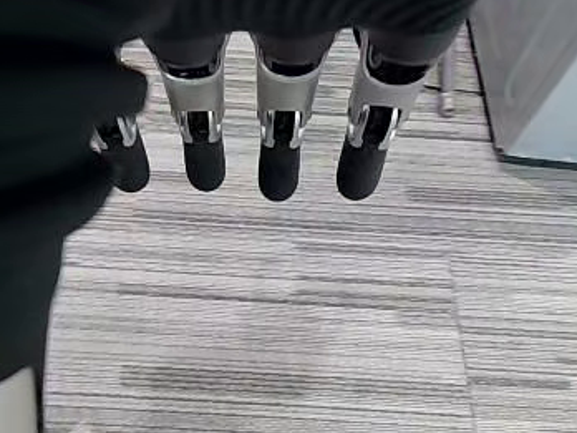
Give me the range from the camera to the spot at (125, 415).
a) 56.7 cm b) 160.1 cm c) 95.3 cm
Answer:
a
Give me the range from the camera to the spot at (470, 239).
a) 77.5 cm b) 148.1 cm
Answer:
a
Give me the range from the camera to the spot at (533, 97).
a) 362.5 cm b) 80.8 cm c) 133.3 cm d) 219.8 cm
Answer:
b
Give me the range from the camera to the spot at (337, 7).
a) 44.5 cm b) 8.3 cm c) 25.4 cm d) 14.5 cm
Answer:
b
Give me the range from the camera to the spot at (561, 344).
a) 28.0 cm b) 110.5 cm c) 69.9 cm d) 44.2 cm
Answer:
c
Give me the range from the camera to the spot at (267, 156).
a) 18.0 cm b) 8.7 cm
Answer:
a
